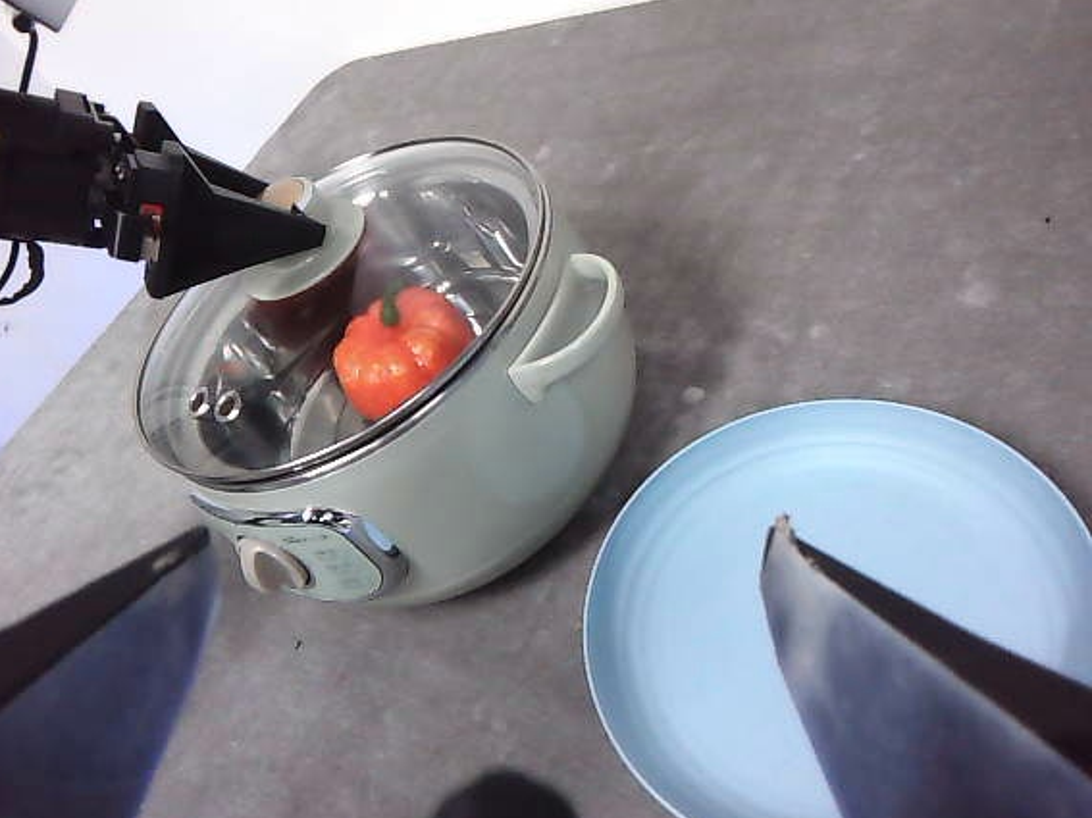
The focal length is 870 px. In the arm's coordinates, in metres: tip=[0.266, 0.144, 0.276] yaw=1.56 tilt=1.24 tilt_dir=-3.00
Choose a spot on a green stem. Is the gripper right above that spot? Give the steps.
Green stem: at (390, 312)
Where the gripper would land: below the image
Offset right in the image ~ -0.122 m
Offset up in the image ~ 0.292 m
Image right, in the arm's axes = (cos(yaw), sin(yaw)) = (cos(1.56), sin(1.56)) = (0.011, 1.000)
Image up, in the arm's axes = (-sin(yaw), cos(yaw)) = (-1.000, 0.011)
Move = offset right * image right + offset up * image up = -0.122 * (0.011, 1.000) + 0.292 * (-1.000, 0.011) = (-0.293, -0.119) m
Target = tip + move = (0.266, 0.144) + (-0.293, -0.119) = (-0.027, 0.025) m
Distance to move = sqrt((-0.293)**2 + (-0.119)**2) = 0.316 m
Lined up (within 0.02 m)? 0.316 >= 0.02, so no
